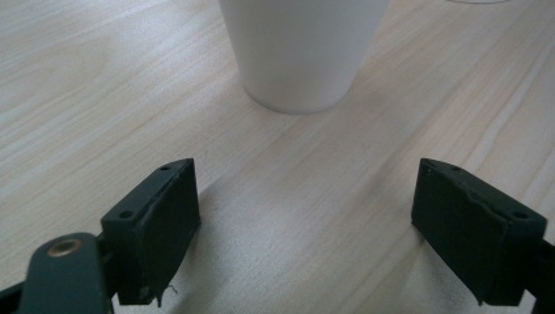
Operator: Give the depth of point (403, 236) relative to the camera. I need it in cm. A rough figure will do. Say it as you would aloud.
Robot: ten centimetres
Operator: Give an estimate of the distance between the cup at pixel (301, 49) and point (399, 71). I need it in cm. A rough figure will do. Say it as you would aloud.
Robot: seven centimetres
Operator: What depth would a depth sensor at the camera report for point (92, 101), in cm? A rough figure will do. Say it as you would aloud.
Robot: fourteen centimetres
